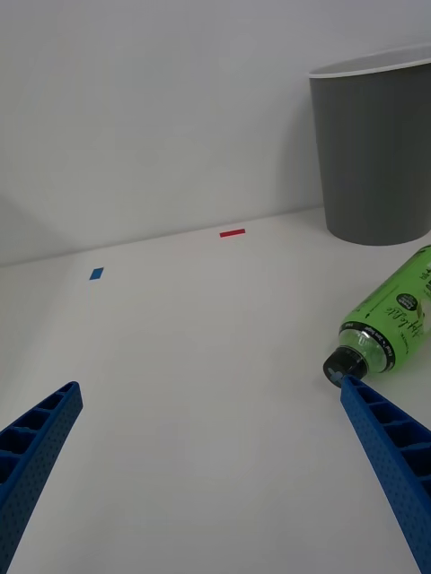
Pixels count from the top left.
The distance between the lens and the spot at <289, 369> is 0.351 m.
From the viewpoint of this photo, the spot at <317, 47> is 0.516 m away.
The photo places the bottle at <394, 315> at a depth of 0.305 m.
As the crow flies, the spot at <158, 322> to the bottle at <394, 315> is 0.277 m.
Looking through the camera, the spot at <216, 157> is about 0.603 m away.
